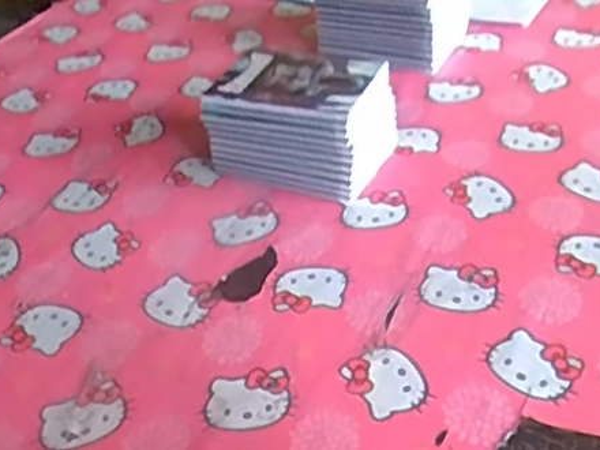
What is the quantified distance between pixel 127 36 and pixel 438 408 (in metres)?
1.093

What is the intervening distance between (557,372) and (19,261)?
64.7cm

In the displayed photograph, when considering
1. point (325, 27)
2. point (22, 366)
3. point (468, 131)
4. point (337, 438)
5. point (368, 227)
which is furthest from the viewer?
point (325, 27)

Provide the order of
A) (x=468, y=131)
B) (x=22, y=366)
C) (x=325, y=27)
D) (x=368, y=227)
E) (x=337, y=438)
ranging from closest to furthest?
(x=337, y=438), (x=22, y=366), (x=368, y=227), (x=468, y=131), (x=325, y=27)

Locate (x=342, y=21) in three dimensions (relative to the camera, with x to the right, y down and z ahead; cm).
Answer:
(7.1, -33.6, 132.8)

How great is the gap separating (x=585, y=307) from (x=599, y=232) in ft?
0.432

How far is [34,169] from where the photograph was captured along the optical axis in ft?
3.846

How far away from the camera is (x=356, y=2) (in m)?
1.292

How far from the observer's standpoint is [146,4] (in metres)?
1.678

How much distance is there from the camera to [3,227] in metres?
1.062

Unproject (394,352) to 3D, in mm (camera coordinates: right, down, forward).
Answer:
(95, 128, 813)

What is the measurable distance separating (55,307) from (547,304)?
545 mm

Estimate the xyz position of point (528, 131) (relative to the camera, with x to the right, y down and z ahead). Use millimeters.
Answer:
(316, -129, 1126)

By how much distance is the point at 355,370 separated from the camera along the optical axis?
2.623ft

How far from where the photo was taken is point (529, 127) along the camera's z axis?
3.703 ft

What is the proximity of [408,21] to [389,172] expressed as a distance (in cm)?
32.4

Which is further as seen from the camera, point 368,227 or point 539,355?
point 368,227

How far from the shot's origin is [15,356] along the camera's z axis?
2.814 ft

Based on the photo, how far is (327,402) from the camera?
766 millimetres

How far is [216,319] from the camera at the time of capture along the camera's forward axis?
0.870 metres

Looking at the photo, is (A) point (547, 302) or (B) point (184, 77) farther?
(B) point (184, 77)

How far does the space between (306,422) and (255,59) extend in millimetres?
536

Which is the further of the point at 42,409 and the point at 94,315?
the point at 94,315
